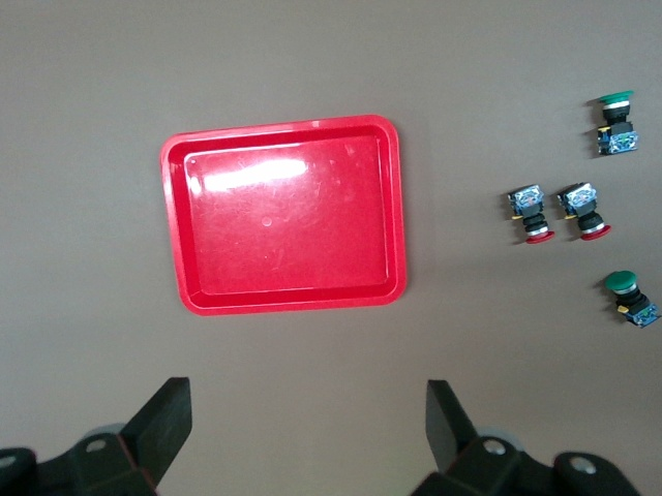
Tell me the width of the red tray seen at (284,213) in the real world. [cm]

33.4

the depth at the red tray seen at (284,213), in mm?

593

